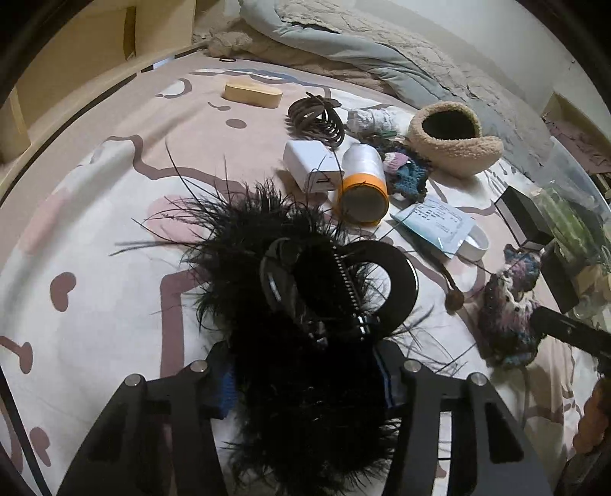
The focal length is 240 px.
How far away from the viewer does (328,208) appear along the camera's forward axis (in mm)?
179

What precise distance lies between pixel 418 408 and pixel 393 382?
0.057 ft

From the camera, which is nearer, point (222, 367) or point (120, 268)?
point (222, 367)

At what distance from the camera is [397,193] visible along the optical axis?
8.70 inches

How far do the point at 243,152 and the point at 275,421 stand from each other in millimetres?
205

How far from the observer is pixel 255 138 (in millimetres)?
214

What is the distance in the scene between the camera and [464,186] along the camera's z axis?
0.274 meters

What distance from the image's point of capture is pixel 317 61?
1.581 ft

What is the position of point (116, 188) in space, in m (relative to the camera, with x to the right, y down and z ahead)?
(-0.135, -0.053, 0.123)

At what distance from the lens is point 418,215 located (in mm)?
194

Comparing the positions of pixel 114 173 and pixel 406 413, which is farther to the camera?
pixel 114 173

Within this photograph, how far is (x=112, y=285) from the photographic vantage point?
94 mm

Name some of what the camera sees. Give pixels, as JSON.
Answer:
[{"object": "crumpled grey-blue quilt", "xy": [343, 41]}, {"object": "pale wall", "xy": [496, 27]}]

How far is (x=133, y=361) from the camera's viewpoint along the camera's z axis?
0.084 m

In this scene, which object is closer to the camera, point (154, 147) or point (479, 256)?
point (154, 147)

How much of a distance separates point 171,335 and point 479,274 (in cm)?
25.2

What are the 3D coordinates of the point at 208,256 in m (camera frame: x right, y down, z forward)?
(-0.049, -0.003, 0.114)

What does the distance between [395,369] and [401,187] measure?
0.603 ft
